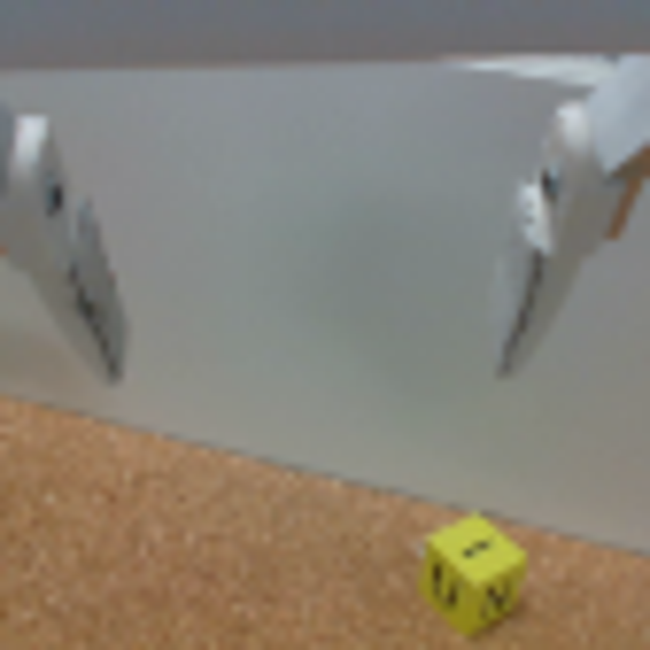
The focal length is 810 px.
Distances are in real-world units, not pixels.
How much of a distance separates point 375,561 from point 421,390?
0.091 metres

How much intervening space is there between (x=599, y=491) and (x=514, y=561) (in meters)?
0.080

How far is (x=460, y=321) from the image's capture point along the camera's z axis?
40.8 centimetres

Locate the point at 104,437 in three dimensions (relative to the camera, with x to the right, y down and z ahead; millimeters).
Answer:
(-133, 65, 475)

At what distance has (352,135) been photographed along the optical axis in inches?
15.08

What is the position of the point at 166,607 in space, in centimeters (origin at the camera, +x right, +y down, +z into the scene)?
(-7.7, 13.0, 37.9)

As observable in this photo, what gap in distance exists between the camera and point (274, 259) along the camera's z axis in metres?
0.418

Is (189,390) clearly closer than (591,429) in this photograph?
No

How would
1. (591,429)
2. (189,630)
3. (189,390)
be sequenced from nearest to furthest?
(189,630)
(591,429)
(189,390)

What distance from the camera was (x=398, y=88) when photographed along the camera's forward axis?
0.370 metres

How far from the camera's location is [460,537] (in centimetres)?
38.7

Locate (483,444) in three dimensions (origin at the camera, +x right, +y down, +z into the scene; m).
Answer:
(0.080, 0.064, 0.435)

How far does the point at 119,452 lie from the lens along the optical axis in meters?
0.465

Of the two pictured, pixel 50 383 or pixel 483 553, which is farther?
pixel 50 383

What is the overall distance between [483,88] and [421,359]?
0.455 feet

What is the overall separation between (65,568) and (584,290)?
28.1 cm

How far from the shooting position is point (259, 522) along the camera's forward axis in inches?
16.93

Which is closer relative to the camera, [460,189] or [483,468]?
[460,189]

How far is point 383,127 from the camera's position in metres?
0.378

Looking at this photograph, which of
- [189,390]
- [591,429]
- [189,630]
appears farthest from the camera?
[189,390]

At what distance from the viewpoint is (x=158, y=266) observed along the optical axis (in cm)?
43.7

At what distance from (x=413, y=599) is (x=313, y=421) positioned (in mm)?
110
